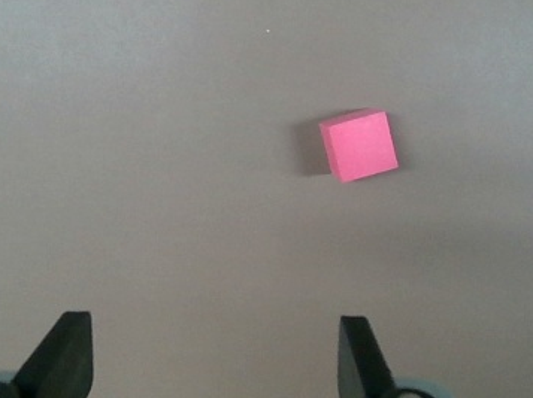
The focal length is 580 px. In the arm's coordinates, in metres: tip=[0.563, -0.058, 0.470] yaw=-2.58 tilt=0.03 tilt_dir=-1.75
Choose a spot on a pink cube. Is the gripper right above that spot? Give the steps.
Pink cube: pixel (357, 139)
Spot straight below the gripper: (234, 170)
Offset right in the picture ~ 0.124 m
Offset up in the picture ~ 0.035 m
Picture right, in the arm's axes = (cos(yaw), sin(yaw)) = (cos(-2.58), sin(-2.58)) = (-0.846, -0.533)
Picture up, in the arm's axes = (-sin(yaw), cos(yaw)) = (0.533, -0.846)
Move = offset right * picture right + offset up * picture up = 0.124 * (-0.846, -0.533) + 0.035 * (0.533, -0.846) = (-0.086, -0.096) m
New position = tip + move = (0.563, -0.058) + (-0.086, -0.096) = (0.477, -0.154) m
Length of the move = sqrt((-0.086)**2 + (-0.096)**2) = 0.129 m
Lined up (within 0.02 m)? 0.129 >= 0.02, so no
